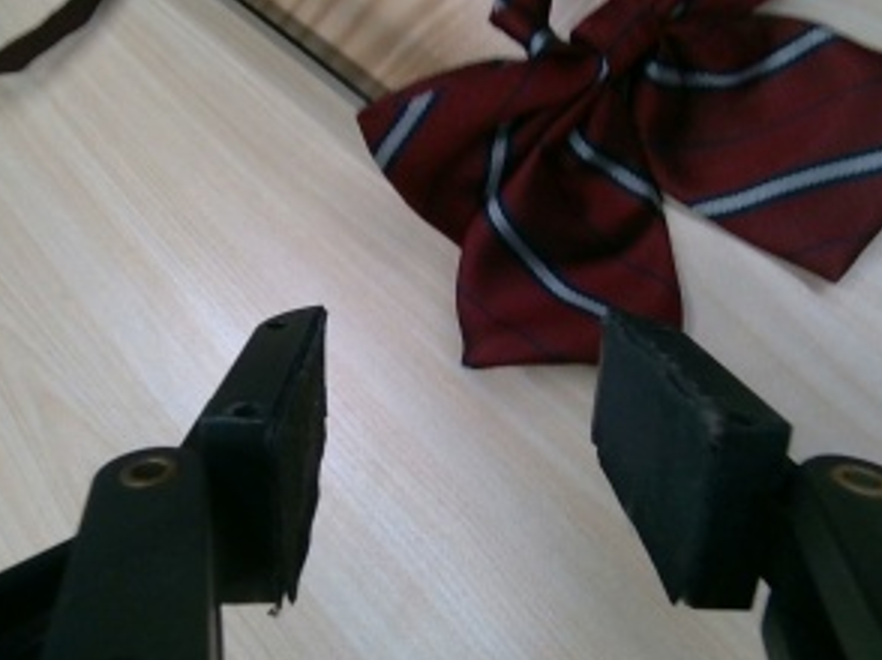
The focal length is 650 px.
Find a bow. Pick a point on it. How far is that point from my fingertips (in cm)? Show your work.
Where the fingertips would meet: at (449, 346), depth: about 11.2 cm
Bow: at (700, 103), depth: about 18.1 cm
Ahead = object depth - fingertip depth = 18.1 - 11.2 = 6.9 cm
Right of the fingertips: about 7.6 cm
Down from the fingertips: about -6.4 cm
Distance = sqrt(ahead^2 + right^2 + down^2) = sqrt(6.9^2 + 7.6^2 + (-6.4)^2) = 12.1 cm
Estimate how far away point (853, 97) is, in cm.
16.7
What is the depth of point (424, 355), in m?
0.202
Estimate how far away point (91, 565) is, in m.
0.055
